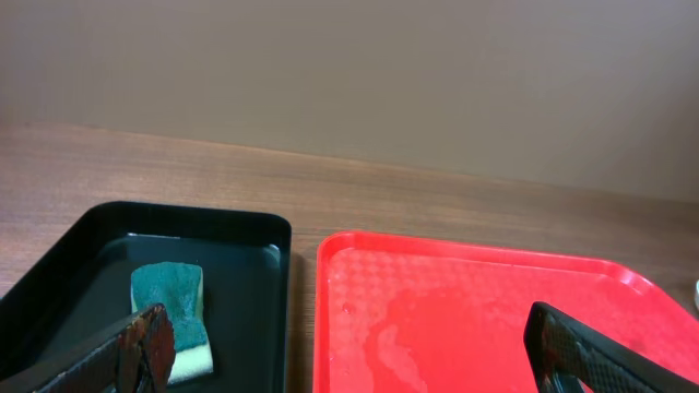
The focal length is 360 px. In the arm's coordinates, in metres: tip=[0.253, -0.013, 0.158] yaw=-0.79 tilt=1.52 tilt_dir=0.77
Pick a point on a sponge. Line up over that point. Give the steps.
Sponge: at (166, 282)
Spot straight below the gripper: below the picture
Gap right in the picture ≈ -0.118 m
Gap up in the picture ≈ 0.138 m
Picture right, in the arm's axes = (cos(yaw), sin(yaw)) = (cos(-0.79), sin(-0.79)) = (0.704, -0.710)
Picture up, in the arm's axes = (-sin(yaw), cos(yaw)) = (0.710, 0.704)
Move = gap right · picture right + gap up · picture up = -0.118 · (0.704, -0.710) + 0.138 · (0.710, 0.704) = (0.015, 0.181) m
Goal = tip + move = (0.253, -0.013) + (0.015, 0.181) = (0.268, 0.168) m
Distance to move = √(0.015² + 0.181²) = 0.182 m
Lined up before the move (within 0.02 m)? 0.182 ≥ 0.02, so no
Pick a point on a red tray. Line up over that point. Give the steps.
Red tray: at (423, 300)
Spot straight below the gripper: below the picture
Gap right in the picture ≈ 0.104 m
Gap up in the picture ≈ 0.189 m
Picture right, in the arm's axes = (cos(yaw), sin(yaw)) = (cos(-0.79), sin(-0.79)) = (0.704, -0.710)
Picture up, in the arm's axes = (-sin(yaw), cos(yaw)) = (0.710, 0.704)
Move = gap right · picture right + gap up · picture up = 0.104 · (0.704, -0.710) + 0.189 · (0.710, 0.704) = (0.207, 0.059) m
Goal = tip + move = (0.253, -0.013) + (0.207, 0.059) = (0.460, 0.046) m
Distance to move = √(0.207² + 0.059²) = 0.215 m
Lined up before the move (within 0.02 m)? 0.215 ≥ 0.02, so no
